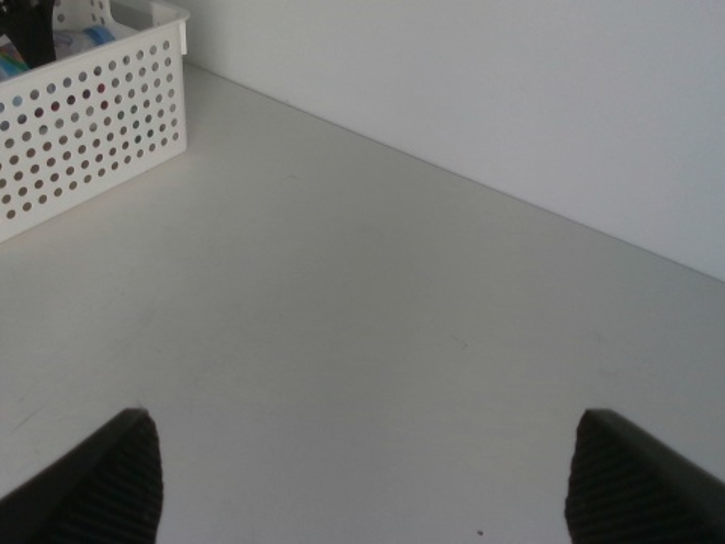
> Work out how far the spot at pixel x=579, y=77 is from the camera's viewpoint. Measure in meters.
0.603
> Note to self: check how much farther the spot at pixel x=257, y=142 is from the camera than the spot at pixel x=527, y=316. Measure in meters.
0.197
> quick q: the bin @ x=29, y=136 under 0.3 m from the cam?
No.
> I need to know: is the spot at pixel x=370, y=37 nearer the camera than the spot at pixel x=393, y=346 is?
No.
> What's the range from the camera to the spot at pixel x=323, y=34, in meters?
0.748
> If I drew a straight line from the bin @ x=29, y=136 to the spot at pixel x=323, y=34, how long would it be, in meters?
0.339
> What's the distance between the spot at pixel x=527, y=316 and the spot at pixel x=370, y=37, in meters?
0.341
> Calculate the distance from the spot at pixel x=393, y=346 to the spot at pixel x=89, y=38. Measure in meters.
0.454
